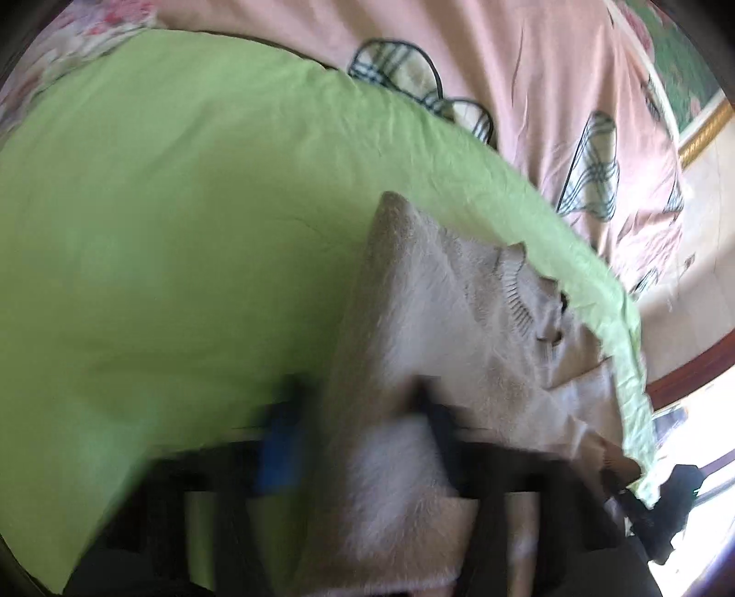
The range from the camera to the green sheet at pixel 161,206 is four inches.
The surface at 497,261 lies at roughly eight inches from the camera.
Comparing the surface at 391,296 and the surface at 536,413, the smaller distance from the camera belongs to the surface at 391,296.
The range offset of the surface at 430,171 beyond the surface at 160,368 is five inches.
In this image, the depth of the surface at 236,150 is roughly five inches.
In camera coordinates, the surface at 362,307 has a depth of five inches.
